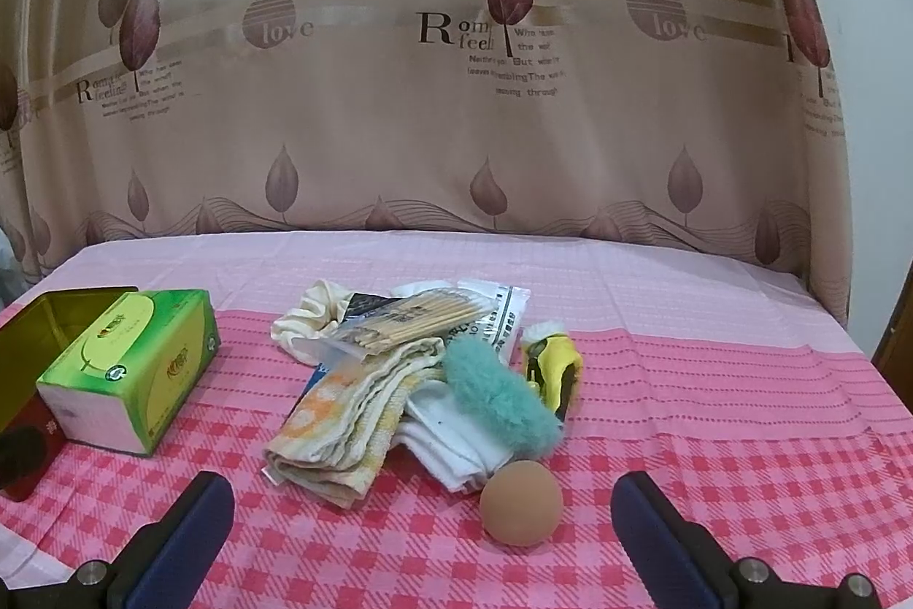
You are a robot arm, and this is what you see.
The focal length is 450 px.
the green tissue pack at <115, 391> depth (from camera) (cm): 23.2
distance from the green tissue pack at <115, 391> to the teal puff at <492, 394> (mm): 227
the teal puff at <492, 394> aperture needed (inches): 1.3
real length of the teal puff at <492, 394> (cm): 8.3
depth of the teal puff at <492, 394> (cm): 22.9
